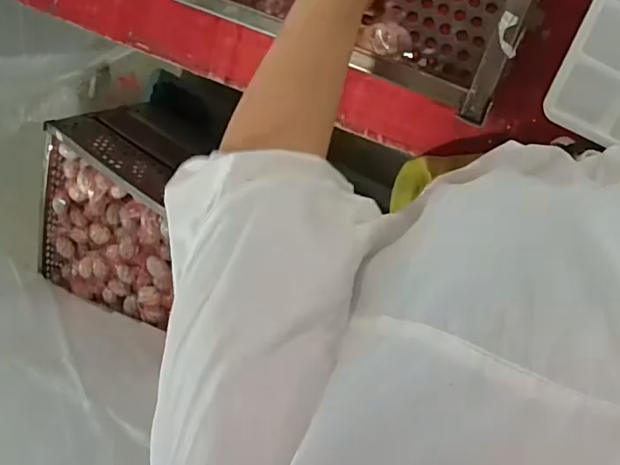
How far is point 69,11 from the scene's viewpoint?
0.793 m

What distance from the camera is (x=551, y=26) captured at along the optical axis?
49.7cm

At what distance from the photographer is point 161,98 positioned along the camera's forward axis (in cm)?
148.4

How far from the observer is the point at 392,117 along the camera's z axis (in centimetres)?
62.1

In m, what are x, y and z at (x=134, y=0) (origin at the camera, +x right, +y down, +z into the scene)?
(-0.283, -0.317, 0.724)

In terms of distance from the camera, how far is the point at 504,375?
0.191 metres

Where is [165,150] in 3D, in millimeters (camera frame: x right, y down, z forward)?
(-353, -179, 1251)

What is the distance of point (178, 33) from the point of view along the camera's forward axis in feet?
2.284

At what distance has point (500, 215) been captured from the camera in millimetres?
236

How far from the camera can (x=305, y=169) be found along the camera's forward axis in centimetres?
33.9

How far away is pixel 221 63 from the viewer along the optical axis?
67.3cm
